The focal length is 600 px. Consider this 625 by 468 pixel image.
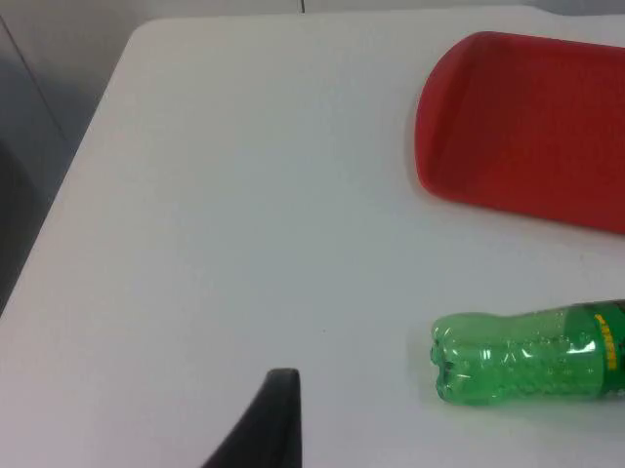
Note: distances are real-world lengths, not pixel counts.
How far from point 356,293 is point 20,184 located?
2.465 ft

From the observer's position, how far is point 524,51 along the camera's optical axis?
0.645 meters

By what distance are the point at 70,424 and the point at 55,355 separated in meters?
0.061

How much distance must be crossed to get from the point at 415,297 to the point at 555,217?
0.460ft

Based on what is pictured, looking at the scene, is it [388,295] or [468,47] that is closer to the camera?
[388,295]

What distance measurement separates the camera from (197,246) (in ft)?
1.682

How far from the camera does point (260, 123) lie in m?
0.612

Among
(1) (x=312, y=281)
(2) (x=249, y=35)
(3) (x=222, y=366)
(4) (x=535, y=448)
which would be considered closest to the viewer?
(4) (x=535, y=448)

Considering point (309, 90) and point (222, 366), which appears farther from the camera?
point (309, 90)

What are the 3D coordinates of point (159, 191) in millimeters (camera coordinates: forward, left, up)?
(558, 146, 50)

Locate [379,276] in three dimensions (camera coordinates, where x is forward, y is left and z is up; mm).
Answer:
(479, -51, -25)

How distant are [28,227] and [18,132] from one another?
0.193m

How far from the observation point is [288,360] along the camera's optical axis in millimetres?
437

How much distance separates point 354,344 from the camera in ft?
1.449

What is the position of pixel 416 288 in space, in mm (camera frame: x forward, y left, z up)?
(470, -79, -34)

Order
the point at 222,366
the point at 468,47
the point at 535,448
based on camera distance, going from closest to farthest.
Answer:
1. the point at 535,448
2. the point at 222,366
3. the point at 468,47

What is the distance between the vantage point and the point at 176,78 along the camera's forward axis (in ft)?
2.206

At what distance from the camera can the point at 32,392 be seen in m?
0.436

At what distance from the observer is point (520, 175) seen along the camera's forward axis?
53.3cm

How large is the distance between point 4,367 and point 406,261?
0.318 m

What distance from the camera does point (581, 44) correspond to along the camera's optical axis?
2.088 feet

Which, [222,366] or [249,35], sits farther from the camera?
[249,35]

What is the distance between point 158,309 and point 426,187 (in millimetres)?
247
